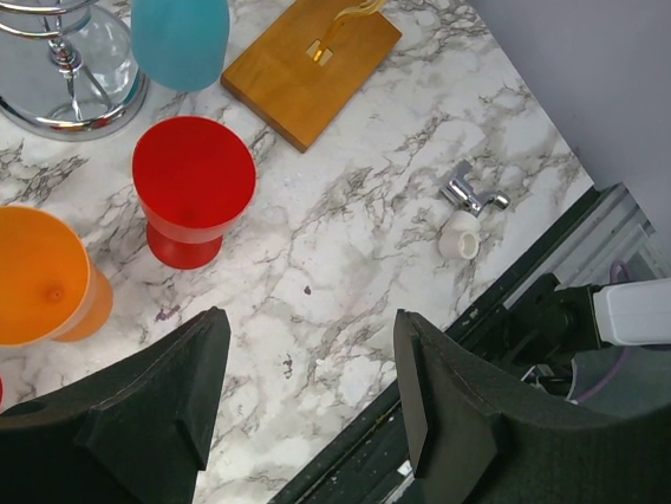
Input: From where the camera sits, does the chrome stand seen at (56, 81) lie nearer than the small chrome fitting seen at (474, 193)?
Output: Yes.
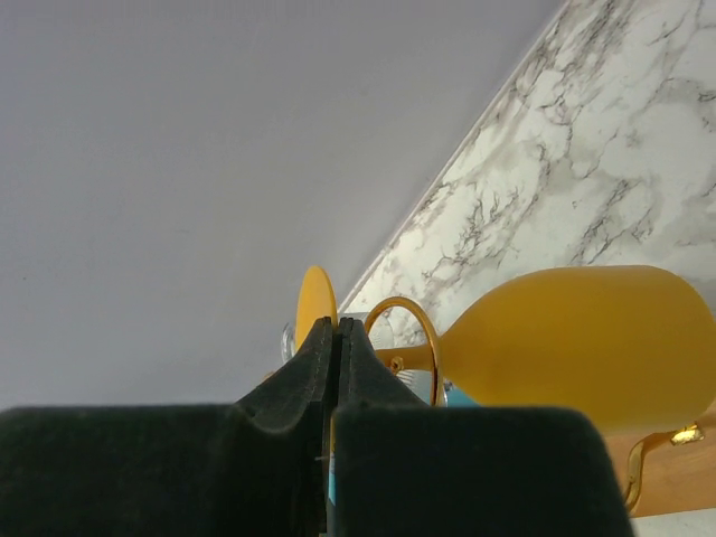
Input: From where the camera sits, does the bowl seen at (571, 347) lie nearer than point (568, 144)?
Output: Yes.
